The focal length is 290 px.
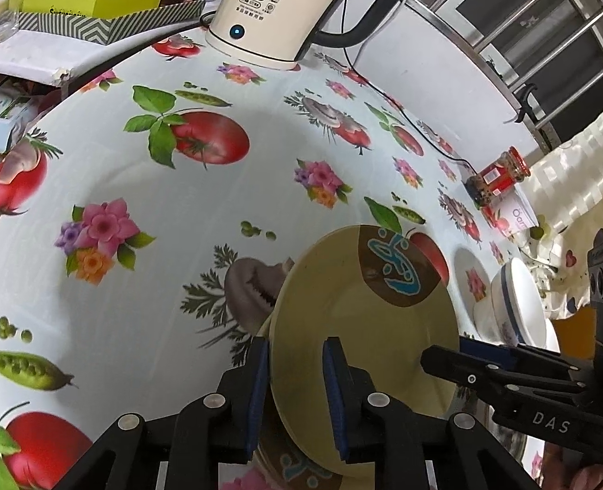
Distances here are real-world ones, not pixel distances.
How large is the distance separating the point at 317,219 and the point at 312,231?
15 millimetres

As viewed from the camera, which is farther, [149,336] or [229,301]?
[229,301]

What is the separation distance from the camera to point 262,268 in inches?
6.99

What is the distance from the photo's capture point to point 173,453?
0.161 ft

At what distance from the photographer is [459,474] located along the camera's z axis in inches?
1.72

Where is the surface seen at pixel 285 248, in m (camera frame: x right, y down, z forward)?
(-0.011, 0.002, 0.194)

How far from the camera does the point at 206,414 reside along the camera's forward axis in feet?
0.214

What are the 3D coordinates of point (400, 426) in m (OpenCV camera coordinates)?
(0.027, 0.047, 0.061)

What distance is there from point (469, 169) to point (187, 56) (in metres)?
0.619

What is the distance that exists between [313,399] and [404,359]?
7.1 cm

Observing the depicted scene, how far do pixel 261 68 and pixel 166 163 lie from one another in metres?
0.224

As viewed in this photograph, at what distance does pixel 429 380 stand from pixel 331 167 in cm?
20.3

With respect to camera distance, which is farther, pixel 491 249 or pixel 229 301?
pixel 491 249

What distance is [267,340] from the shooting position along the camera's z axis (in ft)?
0.368

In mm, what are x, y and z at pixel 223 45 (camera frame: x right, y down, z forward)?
(-98, -262, 295)

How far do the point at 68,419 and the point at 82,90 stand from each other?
9.85 inches

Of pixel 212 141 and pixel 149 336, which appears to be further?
pixel 212 141

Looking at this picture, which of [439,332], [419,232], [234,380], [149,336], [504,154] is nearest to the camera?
[234,380]

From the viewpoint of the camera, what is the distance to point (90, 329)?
110 millimetres

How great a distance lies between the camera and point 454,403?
8.07 inches

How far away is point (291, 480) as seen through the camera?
0.320 ft

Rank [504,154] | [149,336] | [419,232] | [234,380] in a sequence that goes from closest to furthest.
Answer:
[234,380] < [149,336] < [419,232] < [504,154]

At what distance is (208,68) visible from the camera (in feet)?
0.867
